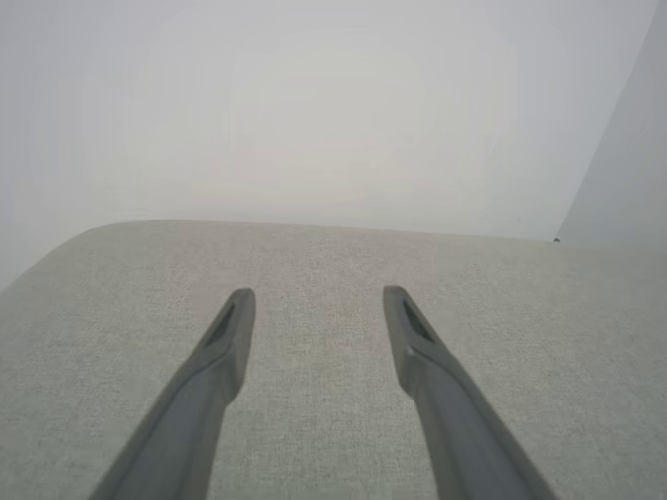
**what depth is the spot at pixel x=114, y=122 at
Give it in m. Return JSON.**
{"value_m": 0.605}

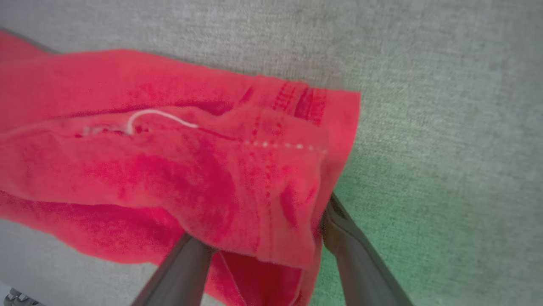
**what depth is the spot at pixel x=421, y=136 at
Give it in m. Return JSON.**
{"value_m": 0.085}

